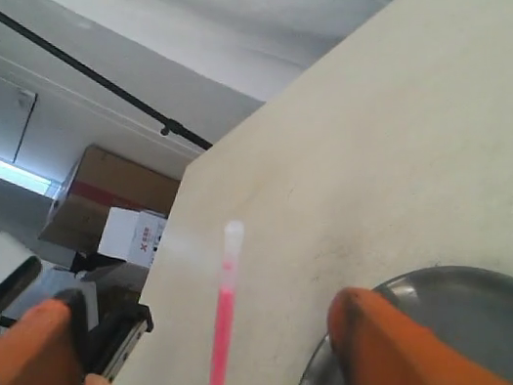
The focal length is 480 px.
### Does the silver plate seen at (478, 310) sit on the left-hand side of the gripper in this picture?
Nope

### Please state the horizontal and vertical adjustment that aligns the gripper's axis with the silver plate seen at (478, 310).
169 mm right, 99 mm down

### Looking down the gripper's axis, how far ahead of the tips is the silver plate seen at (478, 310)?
164 mm

